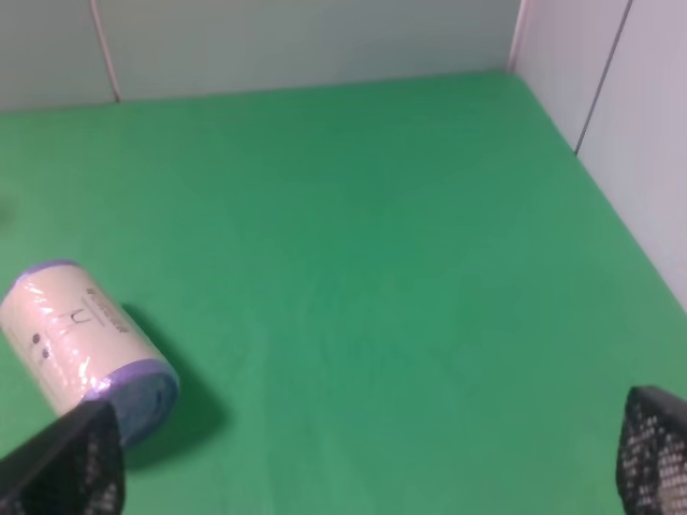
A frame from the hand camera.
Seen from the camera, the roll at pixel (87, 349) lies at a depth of 36 centimetres.
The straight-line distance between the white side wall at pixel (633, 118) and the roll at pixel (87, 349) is 43 centimetres.
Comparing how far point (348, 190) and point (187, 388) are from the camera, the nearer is point (187, 388).
